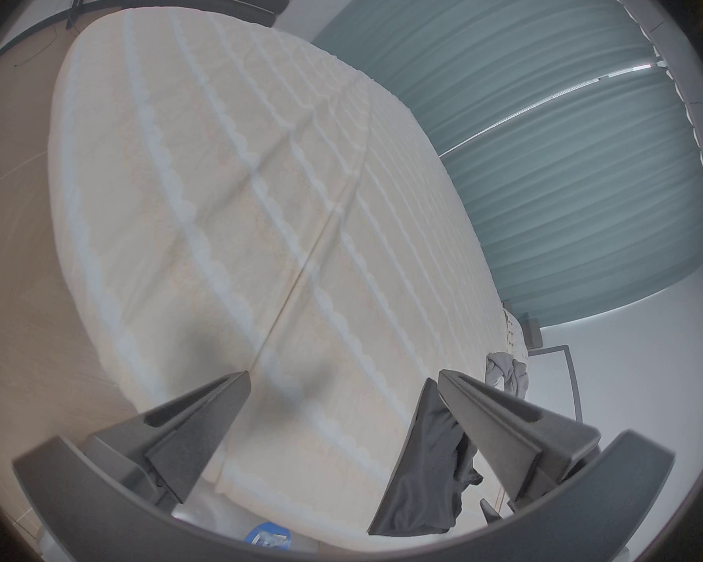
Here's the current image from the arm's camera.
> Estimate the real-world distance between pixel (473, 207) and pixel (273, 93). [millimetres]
About 1597 mm
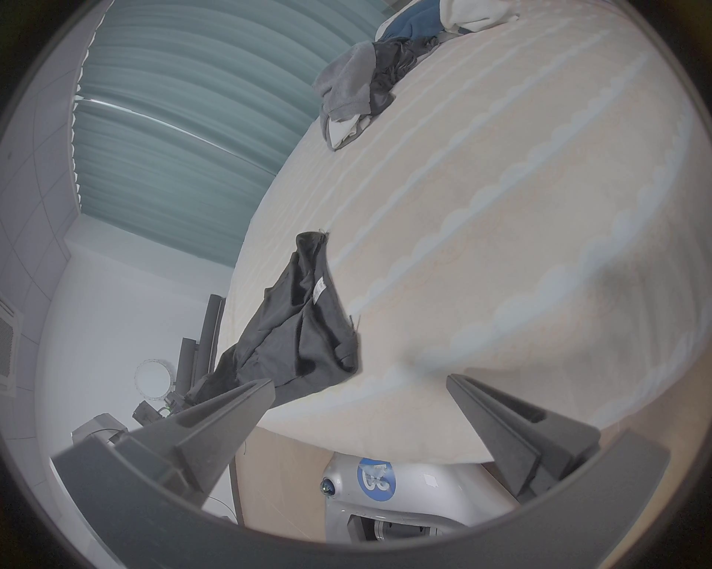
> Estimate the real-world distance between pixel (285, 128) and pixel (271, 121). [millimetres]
About 129 mm
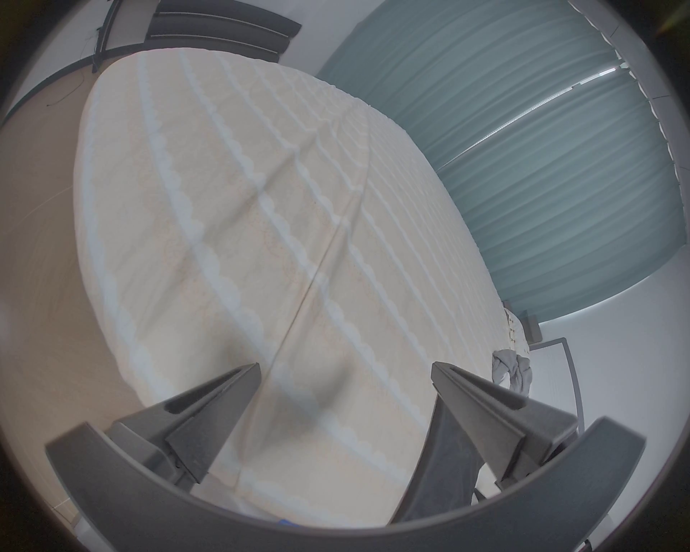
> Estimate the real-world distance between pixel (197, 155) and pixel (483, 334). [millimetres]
About 773 mm
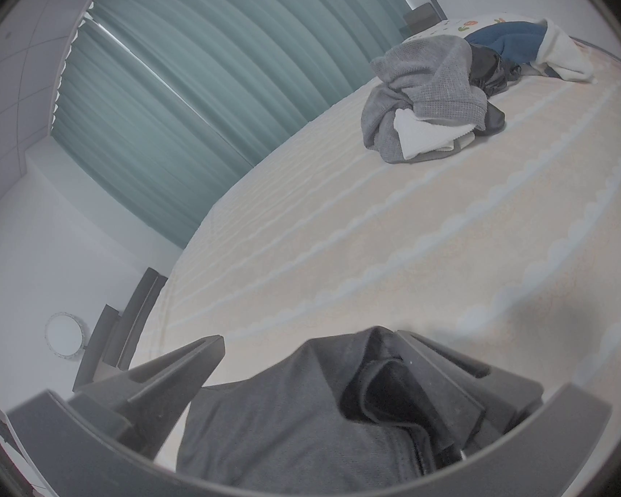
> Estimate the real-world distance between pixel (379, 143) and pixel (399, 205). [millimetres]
About 134 mm
